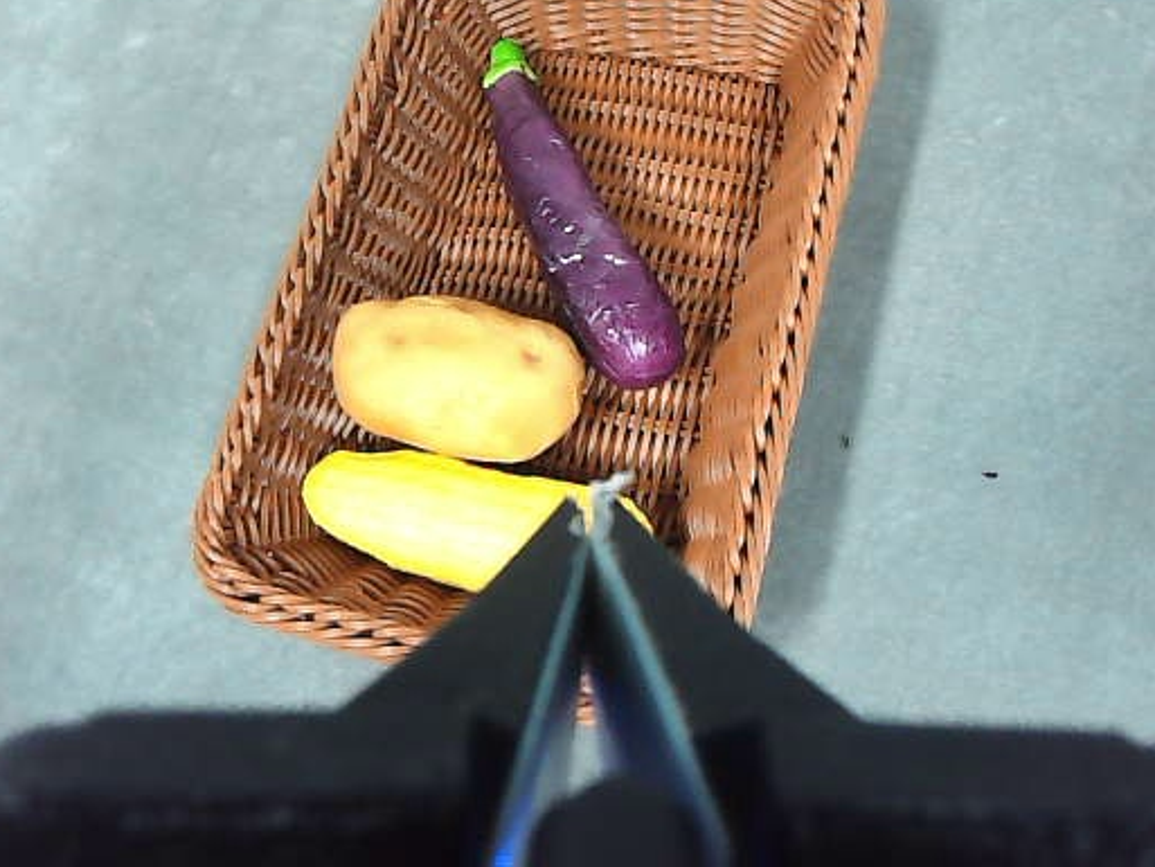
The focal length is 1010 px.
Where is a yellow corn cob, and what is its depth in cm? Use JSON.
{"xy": [446, 519], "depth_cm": 35.1}
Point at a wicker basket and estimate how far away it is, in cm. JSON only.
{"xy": [703, 55], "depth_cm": 43.3}
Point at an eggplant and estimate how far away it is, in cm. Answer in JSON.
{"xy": [622, 316], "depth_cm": 36.4}
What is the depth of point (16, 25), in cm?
52.2
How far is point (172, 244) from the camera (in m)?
0.466
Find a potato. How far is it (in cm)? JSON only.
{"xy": [458, 377], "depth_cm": 34.7}
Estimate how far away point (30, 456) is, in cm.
44.4
